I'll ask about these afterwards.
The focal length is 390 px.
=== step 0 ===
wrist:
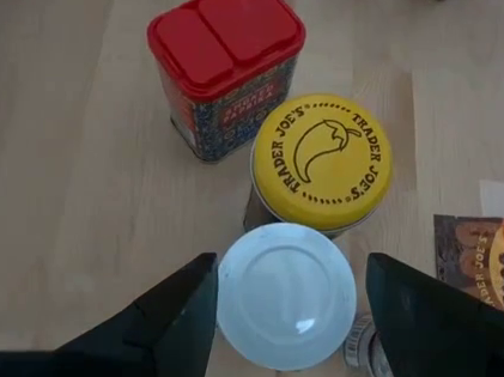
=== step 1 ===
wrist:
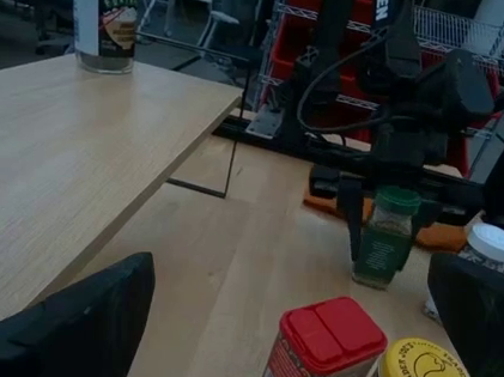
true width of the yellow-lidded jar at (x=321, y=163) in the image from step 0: 5 cm.
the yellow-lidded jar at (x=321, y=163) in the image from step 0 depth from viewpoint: 13 cm.
